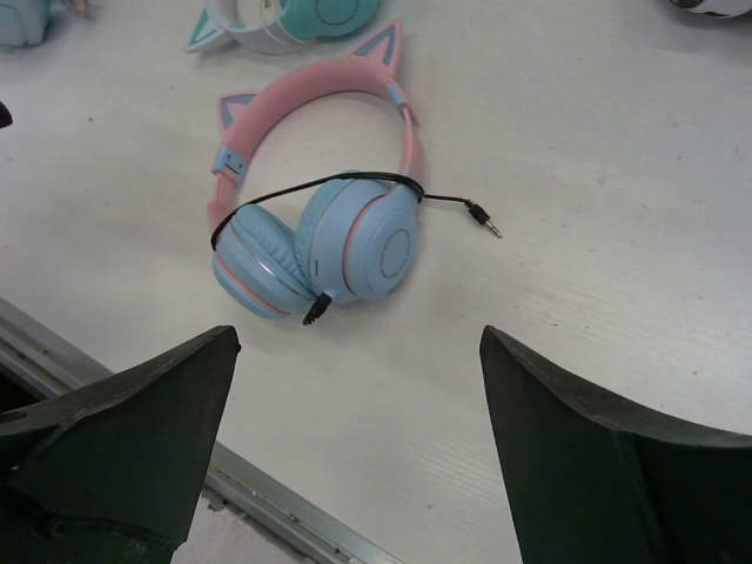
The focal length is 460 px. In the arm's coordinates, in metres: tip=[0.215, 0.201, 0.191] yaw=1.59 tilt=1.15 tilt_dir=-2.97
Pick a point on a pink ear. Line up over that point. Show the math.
Pink ear: at (382, 47)
Where the gripper would land: (452, 371)
Error right in the image ≈ -0.036 m
Error up in the image ≈ 0.237 m
Image right, in the arm's axes = (cos(yaw), sin(yaw)) = (cos(1.59), sin(1.59)) = (-0.019, 1.000)
Image up, in the arm's axes = (-sin(yaw), cos(yaw)) = (-1.000, -0.019)
Move = error right × image right + error up × image up = -0.036 × (-0.019, 1.000) + 0.237 × (-1.000, -0.019) = (-0.236, -0.041) m
Goal = tip + move = (0.215, 0.201) + (-0.236, -0.041) = (-0.021, 0.160) m
Distance to move = √((-0.236)² + (-0.041)²) = 0.240 m
Lined up before moving (within 0.02 m)? 0.240 ≥ 0.02, so no
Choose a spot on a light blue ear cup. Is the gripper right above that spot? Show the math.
Light blue ear cup: at (256, 269)
Where the gripper would land: (452, 371)
Error right in the image ≈ -0.105 m
Error up in the image ≈ 0.059 m
Image right, in the arm's axes = (cos(yaw), sin(yaw)) = (cos(1.59), sin(1.59)) = (-0.019, 1.000)
Image up, in the arm's axes = (-sin(yaw), cos(yaw)) = (-1.000, -0.019)
Move = error right × image right + error up × image up = -0.105 × (-0.019, 1.000) + 0.059 × (-1.000, -0.019) = (-0.057, -0.106) m
Goal = tip + move = (0.215, 0.201) + (-0.057, -0.106) = (0.158, 0.095) m
Distance to move = √((-0.057)² + (-0.106)²) = 0.120 m
Lined up (within 0.02 m)? 0.120 ≥ 0.02, so no
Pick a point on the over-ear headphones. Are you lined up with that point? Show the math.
Over-ear headphones: at (303, 20)
Where the gripper would land: (452, 371)
Error right in the image ≈ -0.092 m
Error up in the image ≈ 0.260 m
Image right, in the arm's axes = (cos(yaw), sin(yaw)) = (cos(1.59), sin(1.59)) = (-0.019, 1.000)
Image up, in the arm's axes = (-sin(yaw), cos(yaw)) = (-1.000, -0.019)
Move = error right × image right + error up × image up = -0.092 × (-0.019, 1.000) + 0.260 × (-1.000, -0.019) = (-0.258, -0.097) m
Goal = tip + move = (0.215, 0.201) + (-0.258, -0.097) = (-0.043, 0.104) m
Distance to move = √((-0.258)² + (-0.097)²) = 0.276 m
Lined up (within 0.02 m)? 0.276 ≥ 0.02, so no
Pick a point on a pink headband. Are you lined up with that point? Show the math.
Pink headband: at (249, 114)
Where the gripper would land: (452, 371)
Error right in the image ≈ -0.154 m
Error up in the image ≈ 0.209 m
Image right, in the arm's axes = (cos(yaw), sin(yaw)) = (cos(1.59), sin(1.59)) = (-0.019, 1.000)
Image up, in the arm's axes = (-sin(yaw), cos(yaw)) = (-1.000, -0.019)
Move = error right × image right + error up × image up = -0.154 × (-0.019, 1.000) + 0.209 × (-1.000, -0.019) = (-0.206, -0.158) m
Goal = tip + move = (0.215, 0.201) + (-0.206, -0.158) = (0.009, 0.043) m
Distance to move = √((-0.206)² + (-0.158)²) = 0.260 m
Lined up (within 0.02 m)? 0.260 ≥ 0.02, so no
